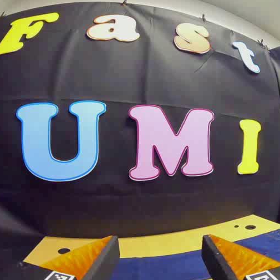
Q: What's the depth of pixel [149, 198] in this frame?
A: 26.9 in, roughly.
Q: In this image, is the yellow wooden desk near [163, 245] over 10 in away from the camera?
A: Yes
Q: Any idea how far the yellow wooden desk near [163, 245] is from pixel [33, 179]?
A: About 24.4 in.
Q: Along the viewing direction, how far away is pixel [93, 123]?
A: It's roughly 25.7 in from the lens.
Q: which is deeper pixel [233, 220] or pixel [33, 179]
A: I think pixel [233, 220].
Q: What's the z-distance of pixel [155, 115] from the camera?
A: I'd estimate 27.6 in.
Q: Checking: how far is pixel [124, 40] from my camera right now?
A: That's 28.5 in.
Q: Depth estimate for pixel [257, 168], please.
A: Somewhere near 31.3 in.
